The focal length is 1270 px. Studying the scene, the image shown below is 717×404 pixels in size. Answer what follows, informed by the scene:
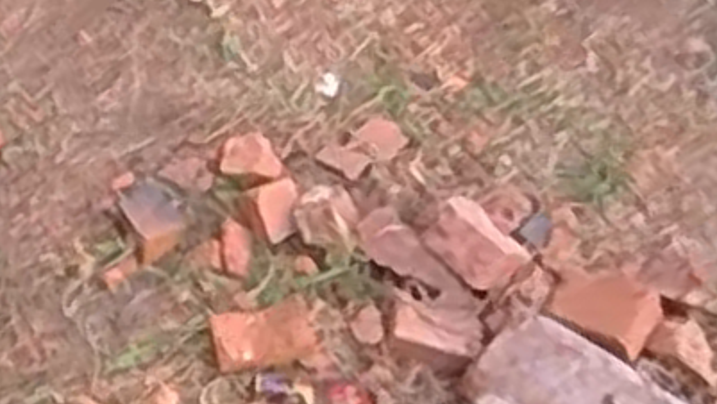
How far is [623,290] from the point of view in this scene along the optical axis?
1095 mm

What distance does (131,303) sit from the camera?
3.537 feet

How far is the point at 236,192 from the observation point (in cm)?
111.5

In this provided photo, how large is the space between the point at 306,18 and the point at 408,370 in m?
0.37

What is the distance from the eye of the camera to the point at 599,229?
1.14 meters

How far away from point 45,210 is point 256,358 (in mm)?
256

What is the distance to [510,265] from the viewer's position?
3.462ft

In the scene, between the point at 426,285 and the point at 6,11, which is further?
the point at 6,11

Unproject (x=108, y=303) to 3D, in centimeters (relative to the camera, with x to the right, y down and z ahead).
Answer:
(-21.4, 8.6, 107.7)

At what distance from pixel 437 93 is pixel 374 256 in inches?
7.52

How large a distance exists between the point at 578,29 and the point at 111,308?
517 mm

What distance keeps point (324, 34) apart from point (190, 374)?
0.37 m

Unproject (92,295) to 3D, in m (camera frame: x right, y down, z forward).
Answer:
(-0.228, 0.081, 1.080)

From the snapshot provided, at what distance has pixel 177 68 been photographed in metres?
1.20

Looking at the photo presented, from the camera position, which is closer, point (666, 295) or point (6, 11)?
point (666, 295)

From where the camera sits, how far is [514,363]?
1.04 metres

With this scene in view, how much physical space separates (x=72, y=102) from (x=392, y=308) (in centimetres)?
37.4

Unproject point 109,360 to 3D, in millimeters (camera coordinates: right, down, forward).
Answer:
(-207, 132, 1054)

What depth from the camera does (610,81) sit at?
47.39 inches

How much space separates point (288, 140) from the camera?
45.48 inches

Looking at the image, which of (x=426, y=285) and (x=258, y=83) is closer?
(x=426, y=285)
